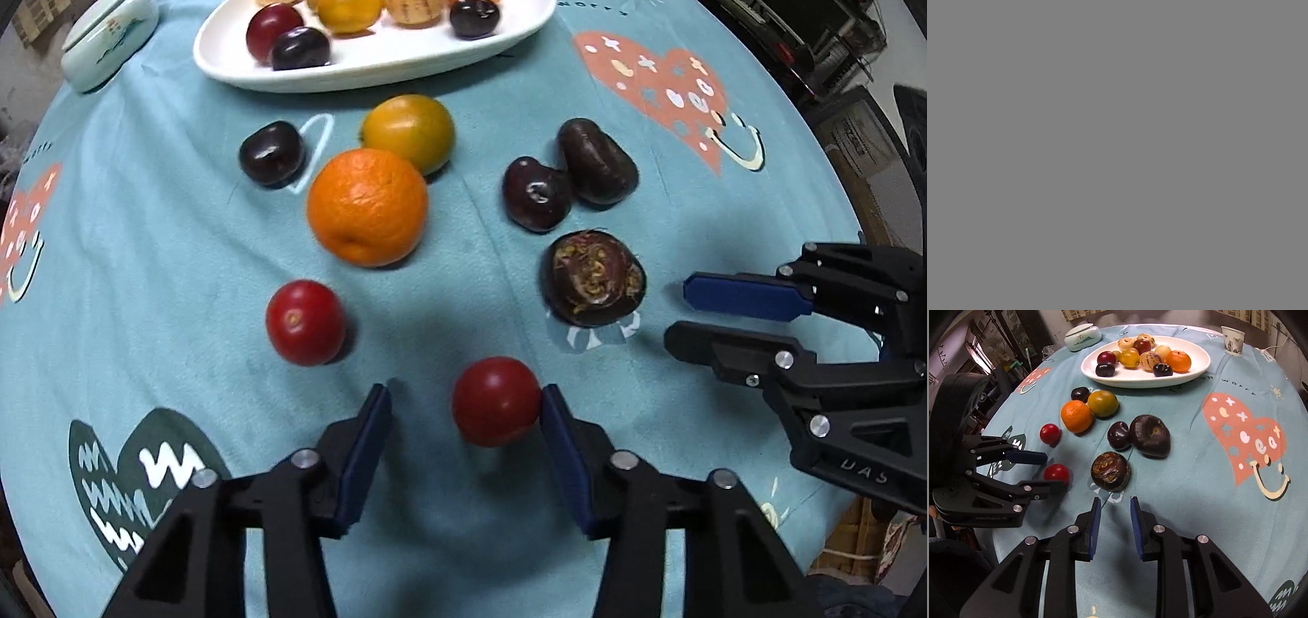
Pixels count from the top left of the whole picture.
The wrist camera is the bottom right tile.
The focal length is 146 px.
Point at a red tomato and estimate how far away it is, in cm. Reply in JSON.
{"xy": [1056, 472], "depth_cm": 15.4}
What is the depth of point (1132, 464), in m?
0.160
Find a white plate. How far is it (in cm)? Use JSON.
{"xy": [1196, 374], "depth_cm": 15.1}
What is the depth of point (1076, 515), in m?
0.150
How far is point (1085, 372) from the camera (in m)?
0.212
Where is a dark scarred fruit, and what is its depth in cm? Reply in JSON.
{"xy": [1110, 471], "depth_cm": 13.7}
